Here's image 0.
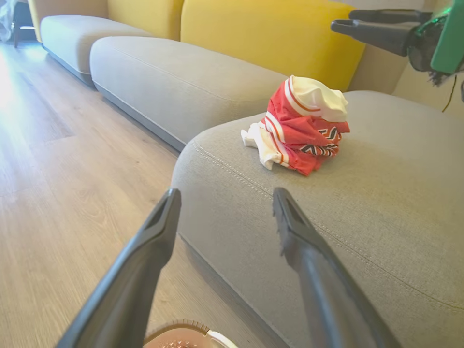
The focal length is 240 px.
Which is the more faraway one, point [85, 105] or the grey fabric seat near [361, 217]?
point [85, 105]
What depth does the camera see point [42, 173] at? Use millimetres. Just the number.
801
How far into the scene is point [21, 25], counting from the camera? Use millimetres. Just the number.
2191
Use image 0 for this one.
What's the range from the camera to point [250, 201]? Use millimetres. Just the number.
389
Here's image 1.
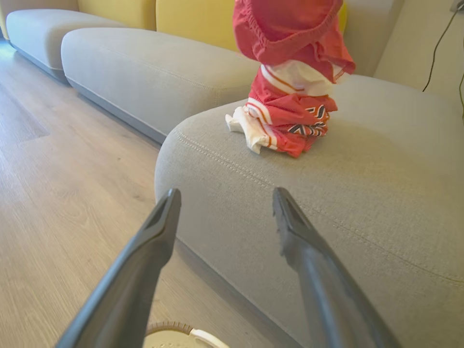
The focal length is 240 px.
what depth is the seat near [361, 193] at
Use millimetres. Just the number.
320
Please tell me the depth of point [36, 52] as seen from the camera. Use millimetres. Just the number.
1431
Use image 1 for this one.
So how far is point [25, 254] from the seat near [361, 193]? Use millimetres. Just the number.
712
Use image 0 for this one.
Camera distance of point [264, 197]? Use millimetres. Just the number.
375
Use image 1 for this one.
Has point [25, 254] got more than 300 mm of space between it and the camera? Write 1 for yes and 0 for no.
1
